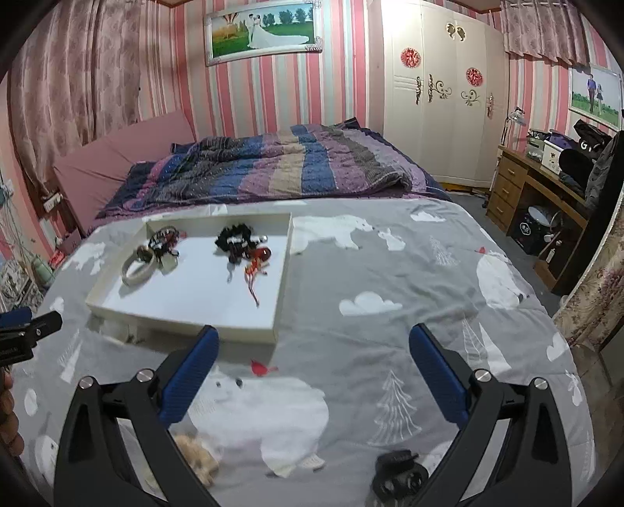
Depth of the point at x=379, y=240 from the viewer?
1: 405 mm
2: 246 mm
1

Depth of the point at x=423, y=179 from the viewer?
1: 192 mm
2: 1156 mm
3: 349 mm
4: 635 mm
2

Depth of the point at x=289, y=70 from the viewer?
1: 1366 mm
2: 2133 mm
2

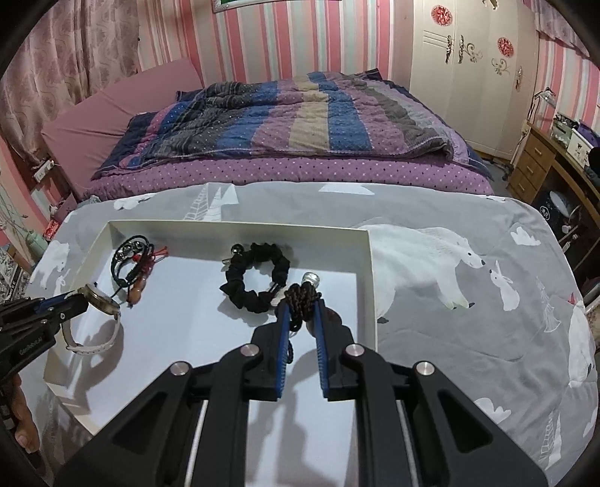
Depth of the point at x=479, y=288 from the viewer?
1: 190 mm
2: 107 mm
1

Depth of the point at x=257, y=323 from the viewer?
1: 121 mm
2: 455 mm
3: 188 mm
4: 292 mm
3

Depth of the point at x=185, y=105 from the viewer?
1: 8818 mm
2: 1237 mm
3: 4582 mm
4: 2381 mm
2

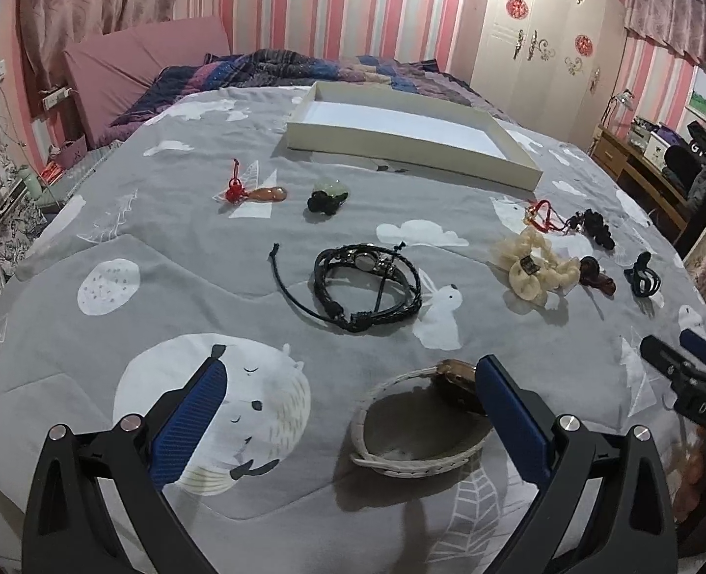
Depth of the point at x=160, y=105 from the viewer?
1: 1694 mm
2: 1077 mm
2

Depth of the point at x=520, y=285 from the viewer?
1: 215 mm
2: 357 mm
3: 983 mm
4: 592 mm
1

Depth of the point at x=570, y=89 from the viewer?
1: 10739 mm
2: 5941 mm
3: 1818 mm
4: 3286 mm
3

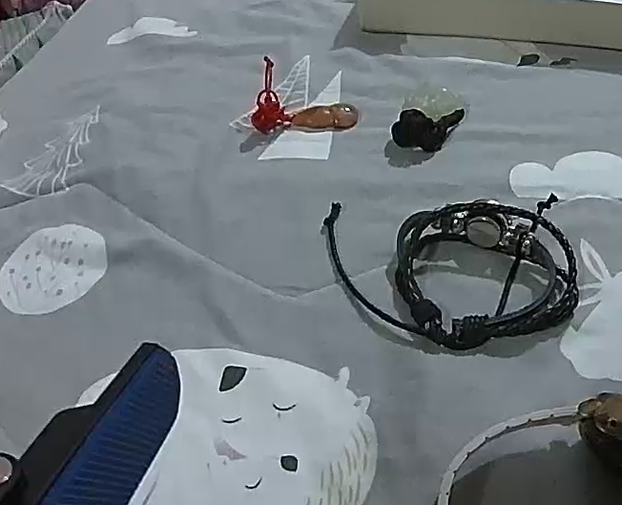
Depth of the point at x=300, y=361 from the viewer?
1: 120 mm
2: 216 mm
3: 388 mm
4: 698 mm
2

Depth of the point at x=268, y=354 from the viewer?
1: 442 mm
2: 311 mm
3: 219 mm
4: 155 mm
3

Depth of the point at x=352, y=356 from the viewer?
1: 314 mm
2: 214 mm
2

